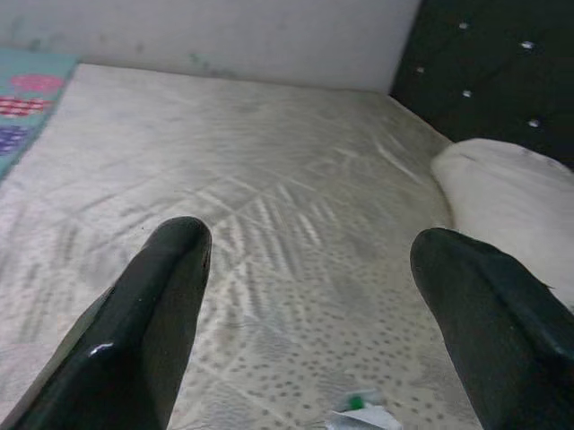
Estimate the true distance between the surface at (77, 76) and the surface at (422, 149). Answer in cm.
110.0 cm.
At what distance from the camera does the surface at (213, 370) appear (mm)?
455 mm.
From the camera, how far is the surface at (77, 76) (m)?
1.100 m.
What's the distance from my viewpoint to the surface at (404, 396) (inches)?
18.7 in.
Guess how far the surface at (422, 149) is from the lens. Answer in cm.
119.7 cm.
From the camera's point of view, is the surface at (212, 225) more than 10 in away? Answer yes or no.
Yes.
